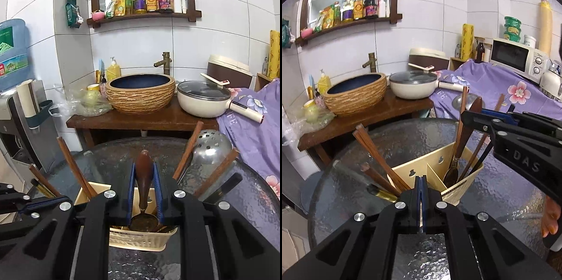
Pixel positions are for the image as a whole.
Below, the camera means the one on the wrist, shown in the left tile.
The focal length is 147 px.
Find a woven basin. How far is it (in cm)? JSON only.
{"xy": [141, 95], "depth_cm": 65.1}
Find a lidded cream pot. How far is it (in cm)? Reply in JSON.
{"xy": [203, 98], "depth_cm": 60.0}
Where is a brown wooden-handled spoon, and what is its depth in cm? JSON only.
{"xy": [143, 171], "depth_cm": 11.1}
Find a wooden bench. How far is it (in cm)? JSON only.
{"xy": [143, 119], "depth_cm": 70.5}
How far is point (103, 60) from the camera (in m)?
0.99
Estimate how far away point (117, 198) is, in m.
0.08
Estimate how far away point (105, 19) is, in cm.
75.5
